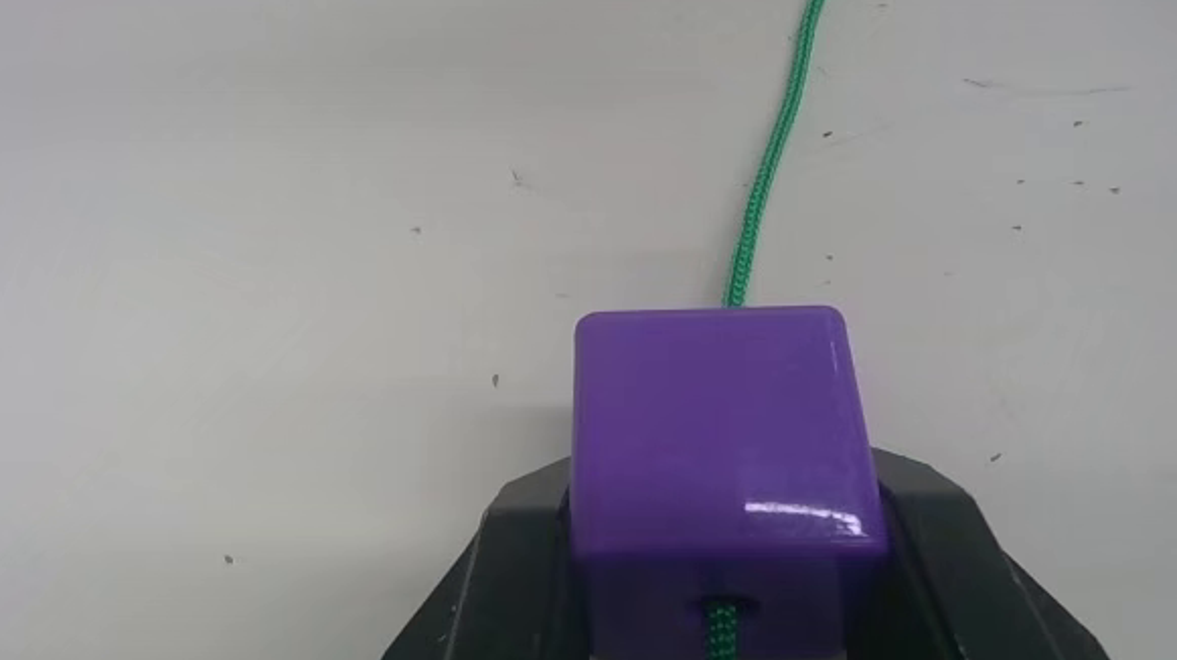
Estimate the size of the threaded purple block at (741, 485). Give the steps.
Real span ≈ 2.9 cm
Edge pixels: (569, 490), (875, 482)
Span in the image = √((875 − 569)² + (490 − 482)²) = 306 px
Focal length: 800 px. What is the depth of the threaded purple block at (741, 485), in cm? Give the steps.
Distance from the camera = focal length × real span ÷ span in the image = 800 × 2.9 ÷ 306 = 7.6 cm
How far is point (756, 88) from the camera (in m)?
0.15
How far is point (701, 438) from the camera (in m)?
0.08
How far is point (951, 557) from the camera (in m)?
0.07
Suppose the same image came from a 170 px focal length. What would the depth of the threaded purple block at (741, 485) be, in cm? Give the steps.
Distance from the camera = focal length × real span ÷ span in the image = 170 × 2.9 ÷ 306 = 1.6 cm
